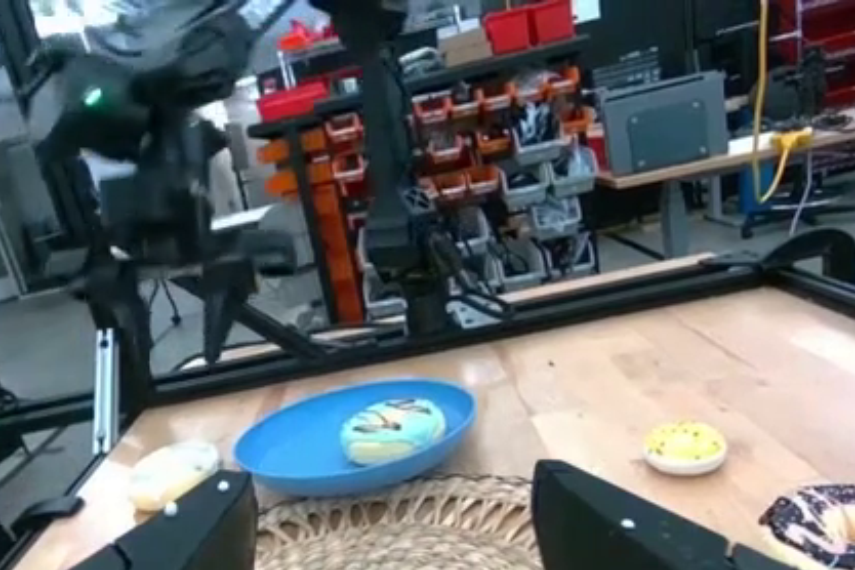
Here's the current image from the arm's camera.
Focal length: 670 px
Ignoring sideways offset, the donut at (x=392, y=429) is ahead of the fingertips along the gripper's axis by 0.344 m.
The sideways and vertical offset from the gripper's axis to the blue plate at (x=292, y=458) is 0.046 m to the left and 0.196 m down.
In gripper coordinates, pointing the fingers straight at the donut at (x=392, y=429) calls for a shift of 0.031 m to the right and 0.151 m down.
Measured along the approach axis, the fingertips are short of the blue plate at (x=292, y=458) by 0.386 m.
